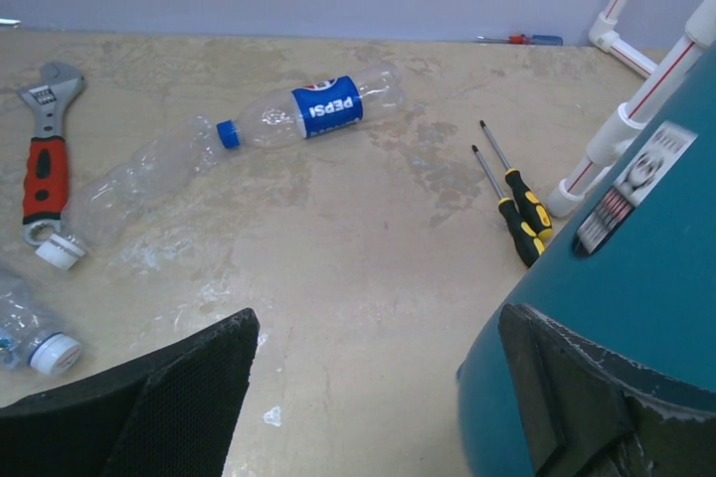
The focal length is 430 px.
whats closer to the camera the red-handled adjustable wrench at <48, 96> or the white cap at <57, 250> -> The white cap
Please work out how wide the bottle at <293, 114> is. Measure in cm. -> 5.7 centimetres
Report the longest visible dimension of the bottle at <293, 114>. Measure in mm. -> 233 millimetres
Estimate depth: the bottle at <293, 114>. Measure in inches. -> 20.0 inches
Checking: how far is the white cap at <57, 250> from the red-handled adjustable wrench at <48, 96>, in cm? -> 22.0 centimetres
